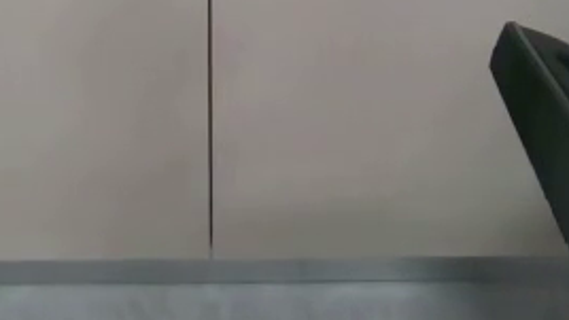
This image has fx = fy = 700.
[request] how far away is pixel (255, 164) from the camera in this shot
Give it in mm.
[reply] Roughly 669 mm
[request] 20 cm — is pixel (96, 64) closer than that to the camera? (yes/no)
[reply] No
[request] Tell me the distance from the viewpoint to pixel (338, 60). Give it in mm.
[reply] Roughly 590 mm
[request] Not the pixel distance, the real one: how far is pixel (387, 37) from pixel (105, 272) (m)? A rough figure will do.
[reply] Roughly 0.47 m
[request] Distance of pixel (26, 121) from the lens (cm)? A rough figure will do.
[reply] Roughly 60 cm
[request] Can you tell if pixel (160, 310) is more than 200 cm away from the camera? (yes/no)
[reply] No
